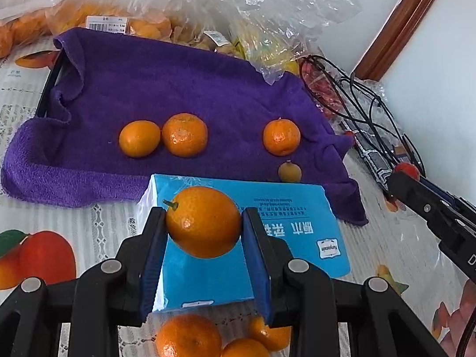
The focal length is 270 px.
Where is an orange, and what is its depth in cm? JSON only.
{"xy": [204, 222], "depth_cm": 10.6}
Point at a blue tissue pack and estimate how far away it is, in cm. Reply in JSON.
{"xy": [295, 213], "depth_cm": 19.0}
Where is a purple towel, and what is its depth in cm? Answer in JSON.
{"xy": [62, 159], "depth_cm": 20.8}
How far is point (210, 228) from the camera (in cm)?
10.6
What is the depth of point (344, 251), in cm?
18.9
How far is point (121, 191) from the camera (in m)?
0.191
